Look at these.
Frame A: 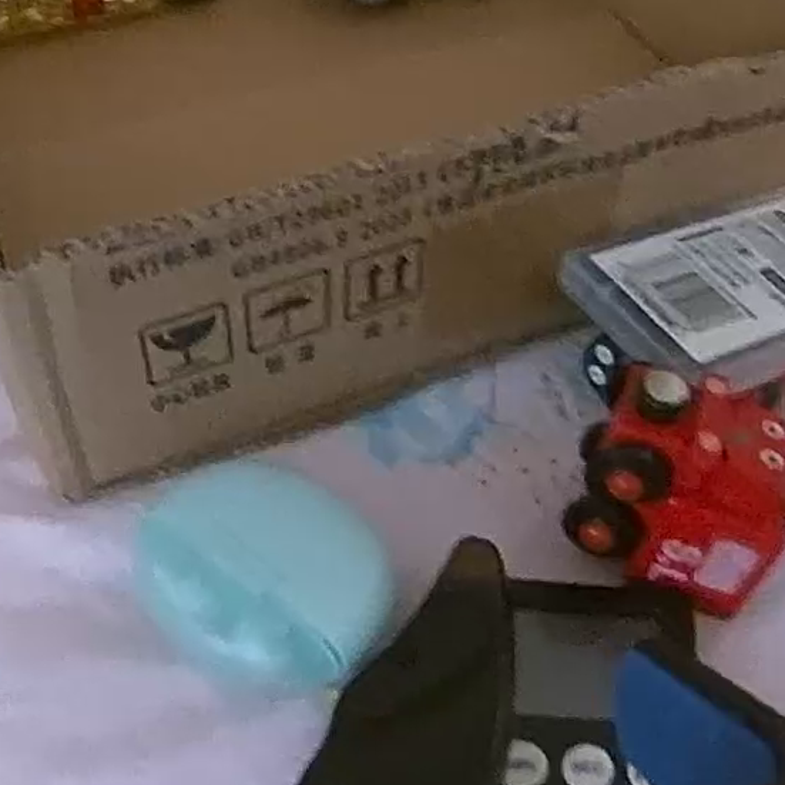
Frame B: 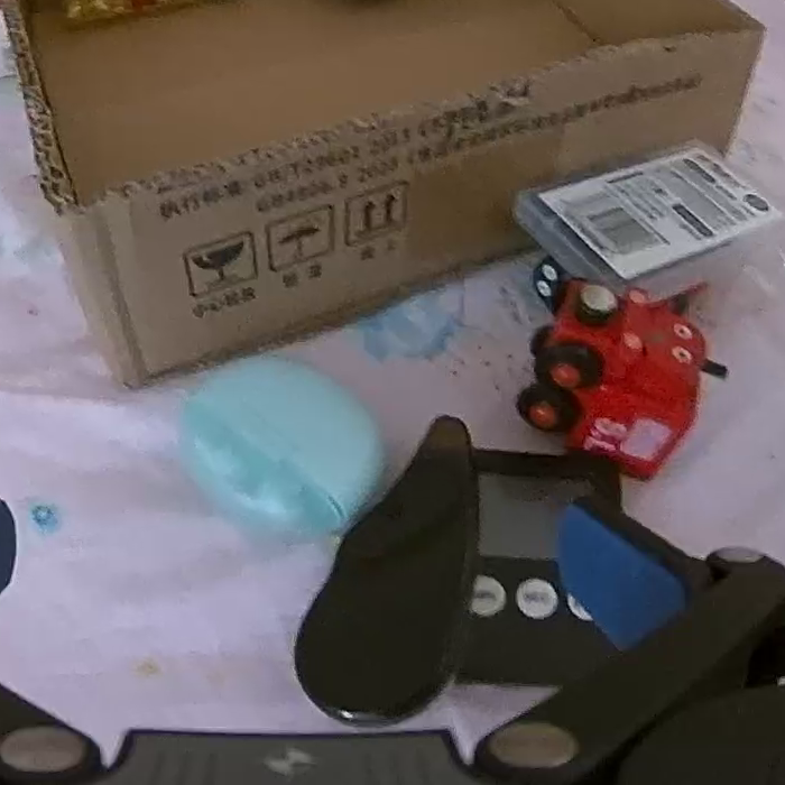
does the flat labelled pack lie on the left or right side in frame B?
Right

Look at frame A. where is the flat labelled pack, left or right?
Right

